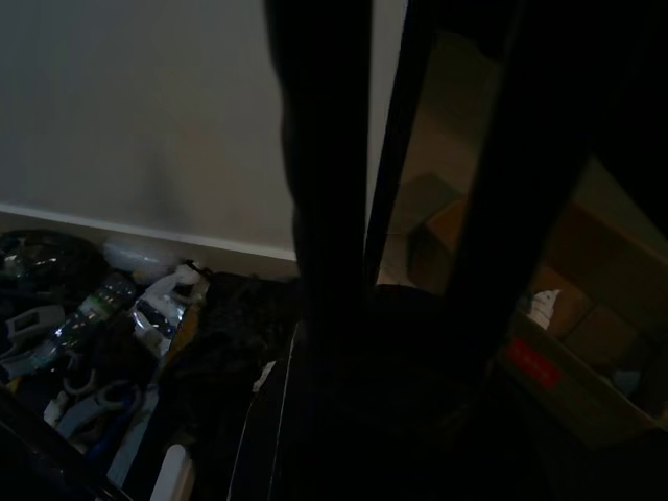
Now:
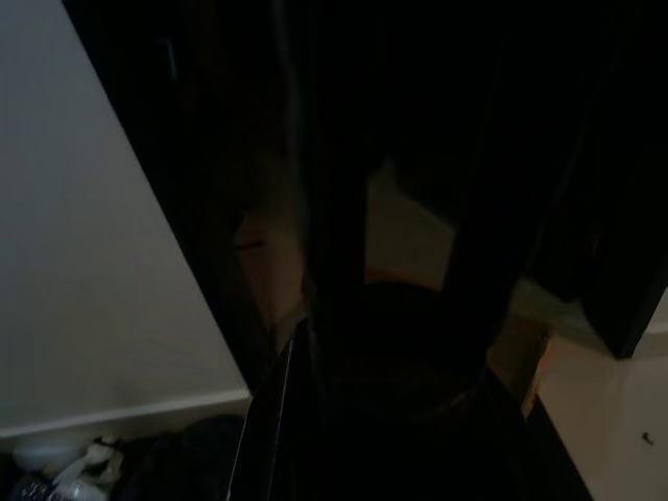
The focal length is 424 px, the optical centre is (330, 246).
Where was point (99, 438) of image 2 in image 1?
[190, 261]
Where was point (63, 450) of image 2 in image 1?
[152, 260]
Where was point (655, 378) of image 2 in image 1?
out of view
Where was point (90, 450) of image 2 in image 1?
[179, 269]
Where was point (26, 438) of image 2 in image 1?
[117, 237]
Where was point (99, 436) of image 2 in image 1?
[190, 259]
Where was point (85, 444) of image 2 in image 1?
[175, 261]
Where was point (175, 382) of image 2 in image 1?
[290, 231]
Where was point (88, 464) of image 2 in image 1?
[178, 283]
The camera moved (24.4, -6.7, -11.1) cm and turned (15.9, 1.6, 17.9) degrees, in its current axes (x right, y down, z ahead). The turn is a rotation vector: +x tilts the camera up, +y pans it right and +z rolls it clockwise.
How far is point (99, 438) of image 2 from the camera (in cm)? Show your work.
Same point in image 1: (190, 261)
Lens distortion: small
With the camera's turn undone = (190, 261) rotated by (-15.9, -1.6, -17.9) degrees = (199, 431)
Disparity in x = 199 - 99 = 100 px
Pixels from centre = 199 - 330 = -131 px
Depth = (focal length * move right - pixels from centre * move ahead) / disparity = (424 * 24.4 - (-131) * (-11.1)) / 100 = (10345.6 - 1454.1) / 100 = 8891.5 / 100 = 88.9 cm
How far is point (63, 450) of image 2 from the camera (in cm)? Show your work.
Same point in image 1: (152, 260)
Lens distortion: small
With the camera's turn undone = (152, 260) rotated by (-15.9, -1.6, -17.9) degrees = (158, 443)
Disparity in x = 158 - 63 = 95 px
Pixels from centre = 158 - 330 = -172 px
Depth = (focal length * move right - pixels from centre * move ahead) / disparity = (424 * 24.4 - (-172) * (-11.1)) / 95 = (10345.6 - 1909.2) / 95 = 8436.4 / 95 = 88.8 cm
